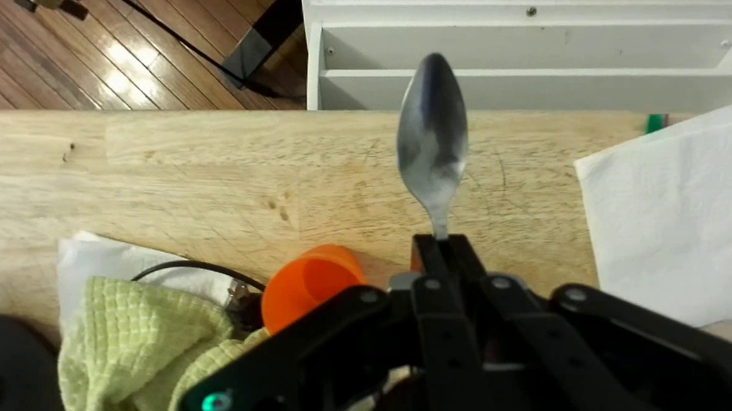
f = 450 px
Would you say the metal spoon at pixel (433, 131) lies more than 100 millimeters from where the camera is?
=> yes
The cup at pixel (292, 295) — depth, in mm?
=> roughly 340 millimeters
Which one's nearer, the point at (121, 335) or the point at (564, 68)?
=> the point at (121, 335)
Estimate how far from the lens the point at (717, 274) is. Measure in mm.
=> roughly 378 millimeters
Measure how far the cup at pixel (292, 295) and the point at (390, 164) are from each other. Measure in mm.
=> roughly 131 millimeters
